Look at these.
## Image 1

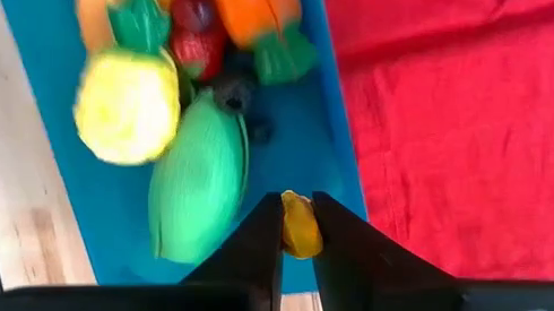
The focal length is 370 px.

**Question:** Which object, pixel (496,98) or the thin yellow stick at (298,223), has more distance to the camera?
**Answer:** Pixel (496,98).

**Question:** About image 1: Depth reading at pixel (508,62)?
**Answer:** 7.2 inches.

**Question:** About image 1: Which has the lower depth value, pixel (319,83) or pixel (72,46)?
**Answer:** Pixel (72,46).

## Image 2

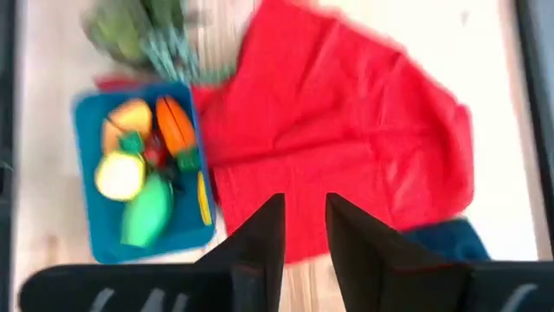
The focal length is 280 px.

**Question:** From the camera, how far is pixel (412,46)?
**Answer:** 16.9 inches.

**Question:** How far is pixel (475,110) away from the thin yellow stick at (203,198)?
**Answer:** 16.5 inches.

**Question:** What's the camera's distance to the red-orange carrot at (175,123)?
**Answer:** 13.2 inches.

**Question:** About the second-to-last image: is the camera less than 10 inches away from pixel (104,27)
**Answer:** Yes.

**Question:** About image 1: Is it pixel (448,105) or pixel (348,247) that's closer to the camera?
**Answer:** Pixel (348,247).

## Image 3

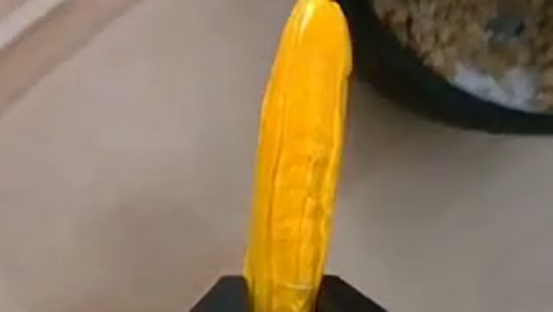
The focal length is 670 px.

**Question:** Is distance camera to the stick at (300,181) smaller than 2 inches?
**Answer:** No.

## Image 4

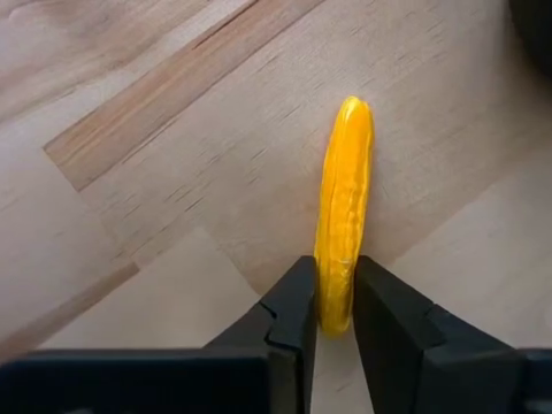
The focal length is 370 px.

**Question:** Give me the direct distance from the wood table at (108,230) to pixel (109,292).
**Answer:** 0.7 inches.

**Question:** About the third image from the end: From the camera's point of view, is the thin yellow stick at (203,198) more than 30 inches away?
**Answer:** No.

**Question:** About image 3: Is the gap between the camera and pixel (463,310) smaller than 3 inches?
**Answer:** No.

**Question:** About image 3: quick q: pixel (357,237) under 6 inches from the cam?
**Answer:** No.

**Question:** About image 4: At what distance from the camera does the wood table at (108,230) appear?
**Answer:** 4.4 inches.

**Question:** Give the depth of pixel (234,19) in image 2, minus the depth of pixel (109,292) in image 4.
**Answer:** 11.3 inches.

